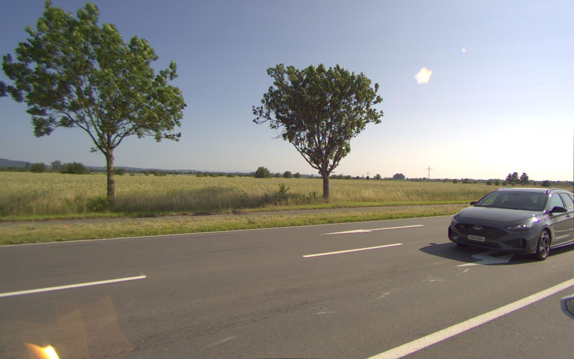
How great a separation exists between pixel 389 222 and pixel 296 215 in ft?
13.2

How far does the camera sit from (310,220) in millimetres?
11794

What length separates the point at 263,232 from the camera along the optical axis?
351 inches

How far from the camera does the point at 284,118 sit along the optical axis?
22711mm

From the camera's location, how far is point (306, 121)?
2300 centimetres

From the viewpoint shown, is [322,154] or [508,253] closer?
[508,253]

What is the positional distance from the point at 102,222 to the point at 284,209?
9444 mm

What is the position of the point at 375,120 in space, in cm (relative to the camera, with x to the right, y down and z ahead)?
(679, -464, 2325)

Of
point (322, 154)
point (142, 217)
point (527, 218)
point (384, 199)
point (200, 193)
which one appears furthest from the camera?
point (384, 199)

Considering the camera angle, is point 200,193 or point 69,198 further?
point 200,193

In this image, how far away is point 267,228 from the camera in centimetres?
962

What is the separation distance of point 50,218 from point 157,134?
7.60m

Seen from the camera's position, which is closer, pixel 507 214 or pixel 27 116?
pixel 507 214

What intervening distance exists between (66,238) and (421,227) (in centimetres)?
1056

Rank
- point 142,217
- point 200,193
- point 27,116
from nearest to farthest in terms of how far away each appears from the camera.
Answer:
1. point 142,217
2. point 27,116
3. point 200,193

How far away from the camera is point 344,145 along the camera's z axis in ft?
77.0

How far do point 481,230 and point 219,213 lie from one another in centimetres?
1182

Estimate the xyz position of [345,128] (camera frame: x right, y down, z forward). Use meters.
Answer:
(3.87, -3.48, 20.16)

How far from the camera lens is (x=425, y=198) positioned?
27803mm

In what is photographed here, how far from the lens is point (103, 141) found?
1538 centimetres

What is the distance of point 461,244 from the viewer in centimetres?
716

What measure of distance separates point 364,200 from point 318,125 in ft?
23.2

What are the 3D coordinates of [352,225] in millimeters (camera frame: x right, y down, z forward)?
(2221, 1486, 10330)
